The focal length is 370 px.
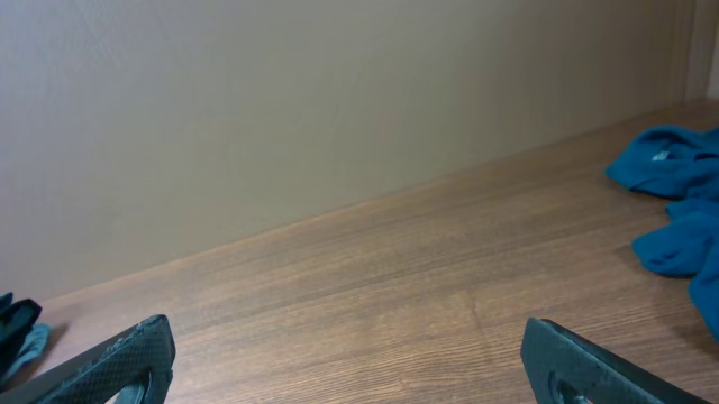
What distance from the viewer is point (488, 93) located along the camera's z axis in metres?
0.551

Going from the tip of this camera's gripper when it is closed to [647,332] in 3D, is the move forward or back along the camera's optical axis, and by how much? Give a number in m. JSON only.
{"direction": "forward", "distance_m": 0.174}

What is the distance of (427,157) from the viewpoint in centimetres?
59.5

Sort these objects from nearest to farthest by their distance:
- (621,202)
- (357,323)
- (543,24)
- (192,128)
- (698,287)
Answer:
(698,287), (357,323), (621,202), (543,24), (192,128)

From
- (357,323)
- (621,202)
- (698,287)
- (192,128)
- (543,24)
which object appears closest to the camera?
(698,287)

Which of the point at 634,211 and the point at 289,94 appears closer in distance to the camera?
the point at 634,211

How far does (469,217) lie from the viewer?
19.12 inches

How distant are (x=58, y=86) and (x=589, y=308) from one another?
71.8 centimetres

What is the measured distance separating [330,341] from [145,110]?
44.5 cm

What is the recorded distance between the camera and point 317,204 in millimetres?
630

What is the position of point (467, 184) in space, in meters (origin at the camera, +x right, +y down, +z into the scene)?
(0.174, -0.025, 0.568)

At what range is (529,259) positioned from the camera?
0.377 meters

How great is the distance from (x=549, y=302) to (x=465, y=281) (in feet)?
0.270

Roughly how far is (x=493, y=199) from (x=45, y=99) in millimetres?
671

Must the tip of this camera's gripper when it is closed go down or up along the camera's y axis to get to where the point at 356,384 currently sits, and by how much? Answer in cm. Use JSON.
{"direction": "down", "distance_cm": 12.2}

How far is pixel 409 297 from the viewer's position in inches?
15.12

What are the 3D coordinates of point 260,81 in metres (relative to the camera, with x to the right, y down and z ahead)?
(-0.141, -0.176, 0.534)

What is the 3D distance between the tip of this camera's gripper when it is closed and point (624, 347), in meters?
0.270

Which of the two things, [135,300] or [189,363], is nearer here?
[189,363]

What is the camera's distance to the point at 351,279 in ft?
1.457

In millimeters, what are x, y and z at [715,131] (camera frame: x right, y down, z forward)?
(419, -81, 422)

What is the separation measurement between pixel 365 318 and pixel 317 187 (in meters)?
0.288

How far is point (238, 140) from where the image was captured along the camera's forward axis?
57.4cm

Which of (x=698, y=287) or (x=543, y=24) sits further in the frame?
(x=543, y=24)

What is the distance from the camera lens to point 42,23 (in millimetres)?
491

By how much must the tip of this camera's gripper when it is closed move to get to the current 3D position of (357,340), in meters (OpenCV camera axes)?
(0.002, 0.101, 0.258)

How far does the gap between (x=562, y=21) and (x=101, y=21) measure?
638mm
